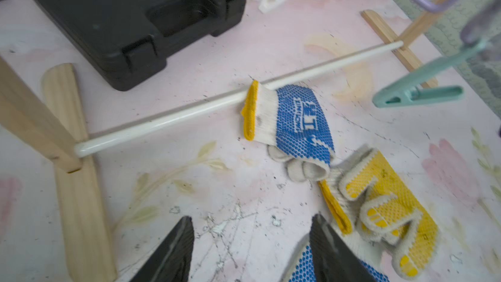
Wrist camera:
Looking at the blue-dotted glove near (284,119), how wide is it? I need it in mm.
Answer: ~117 mm
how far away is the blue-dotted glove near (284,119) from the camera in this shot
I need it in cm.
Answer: ~27.6 cm
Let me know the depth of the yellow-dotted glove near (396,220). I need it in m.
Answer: ~0.216 m
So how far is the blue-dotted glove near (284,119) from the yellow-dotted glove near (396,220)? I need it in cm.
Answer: ~16.0 cm
